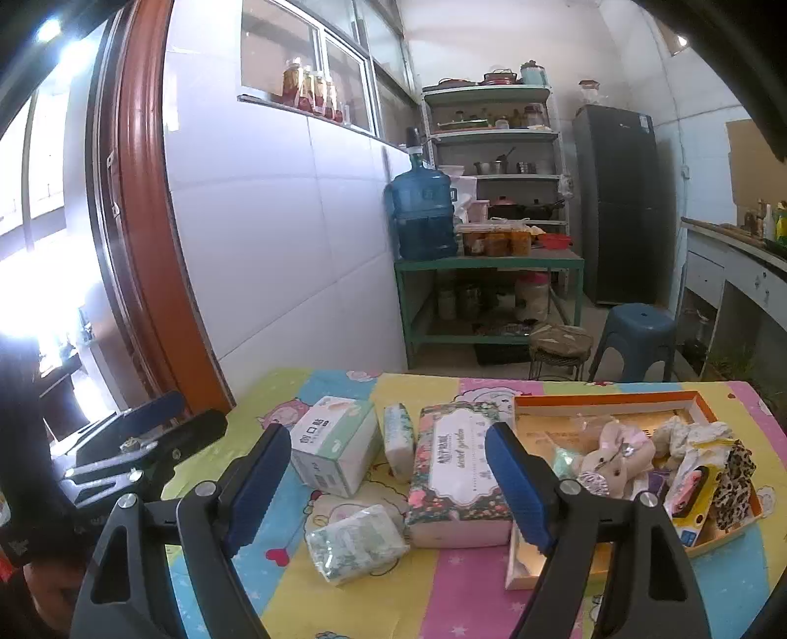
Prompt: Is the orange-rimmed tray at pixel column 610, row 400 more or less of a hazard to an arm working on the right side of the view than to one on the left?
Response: More.

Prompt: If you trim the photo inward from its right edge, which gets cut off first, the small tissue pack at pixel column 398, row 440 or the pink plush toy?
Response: The pink plush toy.

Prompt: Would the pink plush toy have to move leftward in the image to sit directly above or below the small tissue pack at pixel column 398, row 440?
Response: Yes.

